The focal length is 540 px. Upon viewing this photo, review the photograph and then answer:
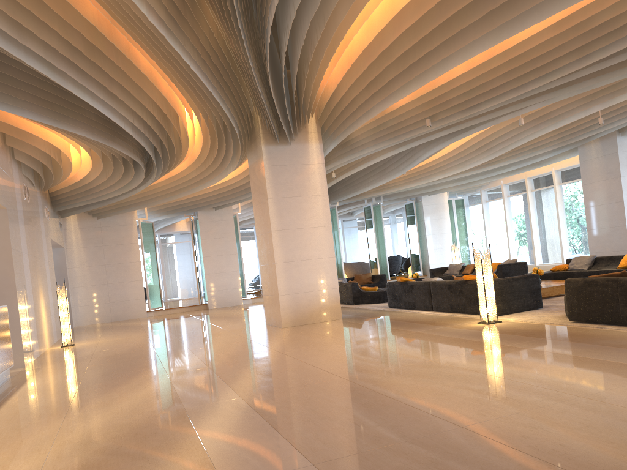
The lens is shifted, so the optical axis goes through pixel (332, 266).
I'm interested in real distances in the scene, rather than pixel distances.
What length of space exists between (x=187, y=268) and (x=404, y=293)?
17.7 metres

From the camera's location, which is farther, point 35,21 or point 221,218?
point 221,218

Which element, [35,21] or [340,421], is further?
[35,21]

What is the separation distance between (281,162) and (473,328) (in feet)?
16.6

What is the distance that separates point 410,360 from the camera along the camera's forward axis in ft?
18.9

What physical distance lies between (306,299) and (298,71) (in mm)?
4209

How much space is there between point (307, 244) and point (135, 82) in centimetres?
434

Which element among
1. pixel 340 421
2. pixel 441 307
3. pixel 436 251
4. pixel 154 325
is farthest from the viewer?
pixel 436 251

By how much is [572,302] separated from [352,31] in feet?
14.8

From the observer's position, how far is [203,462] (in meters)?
3.30

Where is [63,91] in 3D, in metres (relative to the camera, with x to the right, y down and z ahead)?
(-3.75, -2.45, 7.60)

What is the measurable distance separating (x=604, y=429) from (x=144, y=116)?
7724mm

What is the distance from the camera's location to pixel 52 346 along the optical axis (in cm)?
1205

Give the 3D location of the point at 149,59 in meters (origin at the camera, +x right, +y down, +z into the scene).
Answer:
(-2.39, -2.70, 7.09)

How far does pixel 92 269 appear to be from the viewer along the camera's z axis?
60.0 feet

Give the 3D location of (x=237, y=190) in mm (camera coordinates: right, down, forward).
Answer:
(-2914, -2356, 16758)

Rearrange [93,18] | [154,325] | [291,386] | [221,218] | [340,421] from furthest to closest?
[221,218], [154,325], [93,18], [291,386], [340,421]

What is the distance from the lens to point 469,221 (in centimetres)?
2419

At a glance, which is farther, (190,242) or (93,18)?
(190,242)

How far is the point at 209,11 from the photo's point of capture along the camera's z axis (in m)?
6.13

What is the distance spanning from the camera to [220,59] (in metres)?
7.09

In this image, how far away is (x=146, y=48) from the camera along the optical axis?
6.60 m

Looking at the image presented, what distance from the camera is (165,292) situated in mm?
25977
